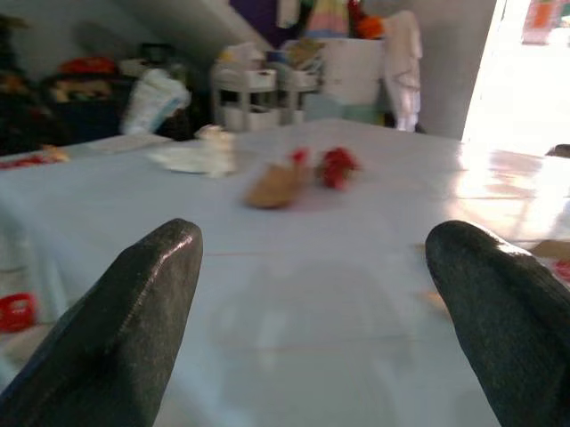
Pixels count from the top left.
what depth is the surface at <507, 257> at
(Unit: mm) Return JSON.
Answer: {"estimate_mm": 76}
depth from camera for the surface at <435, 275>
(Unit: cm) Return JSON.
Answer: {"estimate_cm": 10.2}
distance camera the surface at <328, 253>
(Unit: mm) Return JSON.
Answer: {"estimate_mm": 330}
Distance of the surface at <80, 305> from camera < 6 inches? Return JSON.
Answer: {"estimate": true}
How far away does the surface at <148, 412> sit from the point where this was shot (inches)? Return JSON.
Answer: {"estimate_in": 2.7}
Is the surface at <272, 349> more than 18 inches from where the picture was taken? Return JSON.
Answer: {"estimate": false}
